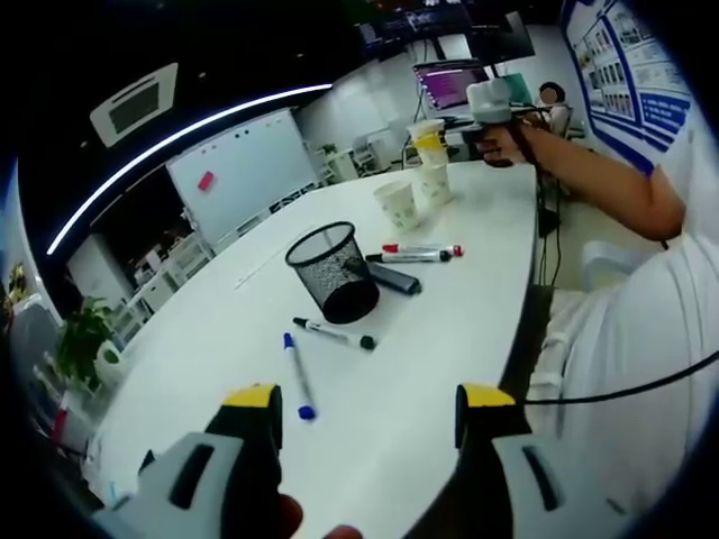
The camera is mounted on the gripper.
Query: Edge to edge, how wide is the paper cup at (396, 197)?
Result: Approximately 56 millimeters
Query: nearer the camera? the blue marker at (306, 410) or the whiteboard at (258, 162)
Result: The blue marker
